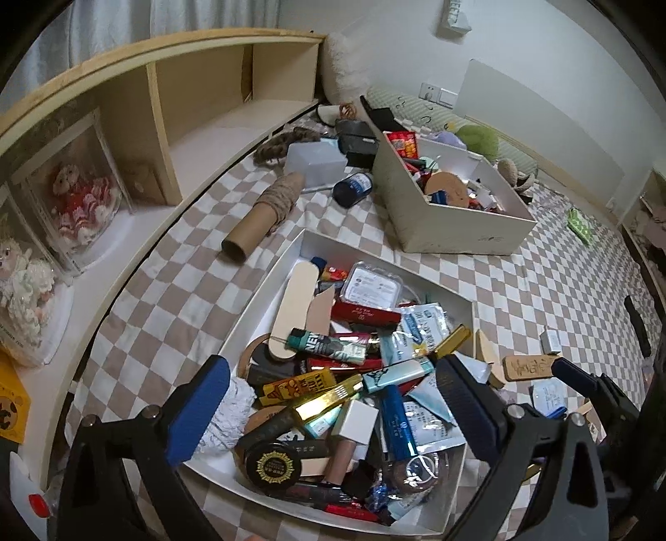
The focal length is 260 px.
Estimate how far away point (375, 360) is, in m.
0.266
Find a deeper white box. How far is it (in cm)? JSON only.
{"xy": [458, 233], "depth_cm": 40.8}
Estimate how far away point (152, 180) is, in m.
0.309
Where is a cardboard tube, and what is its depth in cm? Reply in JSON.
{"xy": [262, 221], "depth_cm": 35.0}
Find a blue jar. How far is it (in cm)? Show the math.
Position in the image: (352, 189)
Edges: (345, 178), (361, 201)
Span in the image = √((361 - 345)² + (201 - 178)²) = 28 px
Physical span ≈ 5.1 cm
Distance from the camera = focal length · physical span / span in the image = 260 · 5.1 / 28 = 47.4 cm
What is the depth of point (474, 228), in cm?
40.0
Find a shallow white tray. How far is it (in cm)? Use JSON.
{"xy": [267, 287], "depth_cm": 28.9}
